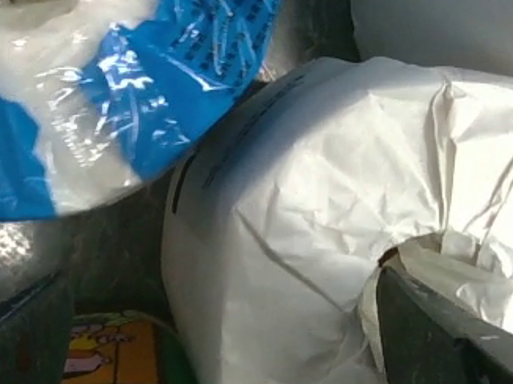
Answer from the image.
If the blue roll located at column 2, row 0 were picked up and set down at the white roll located at column 348, row 299, it would have traveled across the image to the right.
The answer for where the blue roll located at column 2, row 0 is vertically in the image relative to the white roll located at column 348, row 299 is up.
